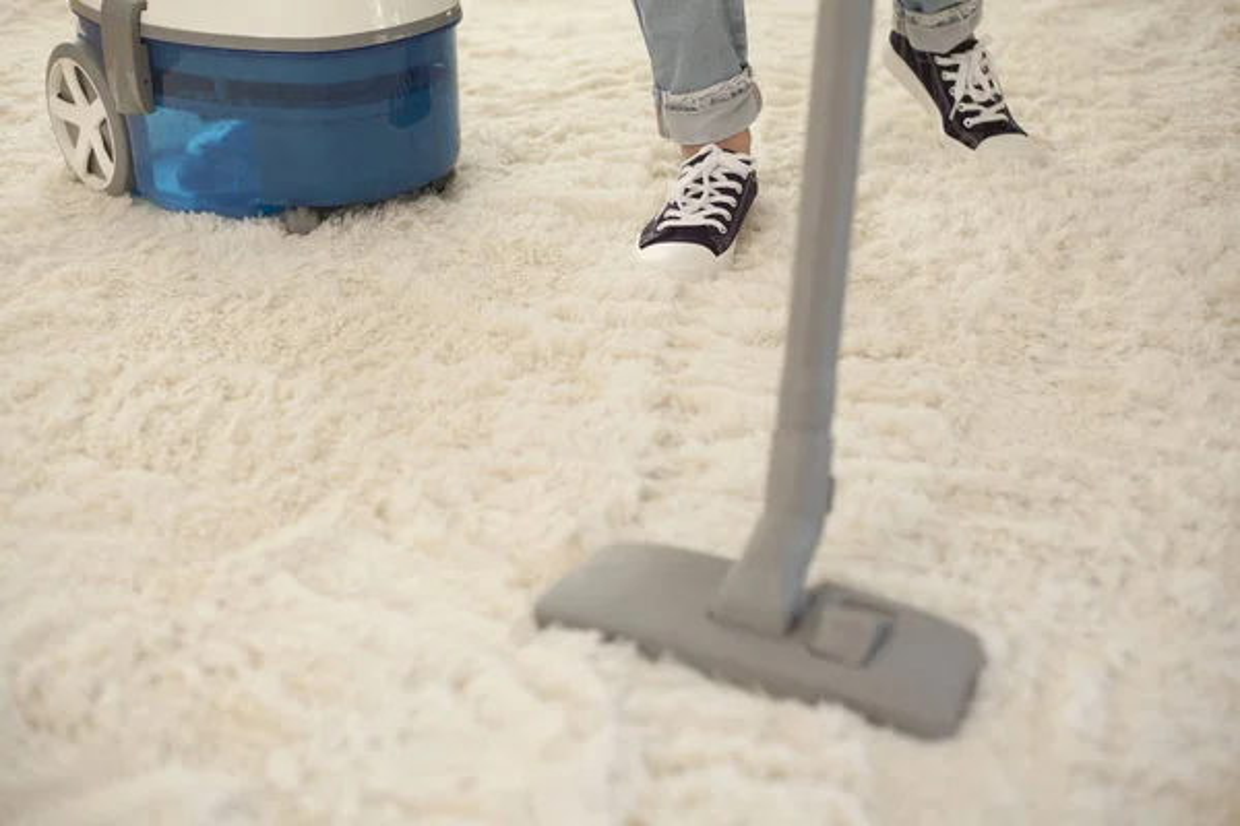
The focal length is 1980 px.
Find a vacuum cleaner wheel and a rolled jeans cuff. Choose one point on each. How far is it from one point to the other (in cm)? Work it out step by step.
Vacuum cleaner wheel: pixel (87, 120), depth ≈ 208.1 cm
Rolled jeans cuff: pixel (709, 110), depth ≈ 201.5 cm
Offset in the image plane ≈ 64.9 cm
Depth offset = 208.1 − 201.5 = 6.6 cm
Distance = √(offset in the image plane² + depth offset²) = √(64.9² + 6.6²) = 65.2 cm
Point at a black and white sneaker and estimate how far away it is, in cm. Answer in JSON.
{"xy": [962, 96], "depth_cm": 218.3}
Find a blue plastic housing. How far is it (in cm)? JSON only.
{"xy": [294, 126], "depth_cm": 196.2}
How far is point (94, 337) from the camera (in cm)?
181.9
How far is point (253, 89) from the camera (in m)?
1.941
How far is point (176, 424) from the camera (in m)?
1.699
